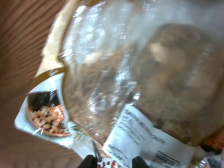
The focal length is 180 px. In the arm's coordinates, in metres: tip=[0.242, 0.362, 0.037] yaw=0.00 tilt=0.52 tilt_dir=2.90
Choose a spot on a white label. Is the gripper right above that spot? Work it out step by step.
White label: pixel (153, 147)
Going straight down, the gripper lands at: (126, 152)
Offset right in the image ≈ 0.015 m
Offset up in the image ≈ 0.006 m
Image right, in the arm's axes = (cos(yaw), sin(yaw)) = (cos(0.00), sin(0.00)) = (1.000, 0.000)
Image up, in the arm's axes = (-sin(yaw), cos(yaw)) = (0.000, 1.000)
Move = offset right * image right + offset up * image up = 0.015 * (1.000, 0.000) + 0.006 * (0.000, 1.000) = (0.015, 0.006) m
New position = tip + move = (0.242, 0.362) + (0.015, 0.006) = (0.257, 0.368) m
Length of the move = sqrt(0.015^2 + 0.006^2) = 0.016 m
Lined up (within 0.02 m)? 0.016 < 0.02, so yes
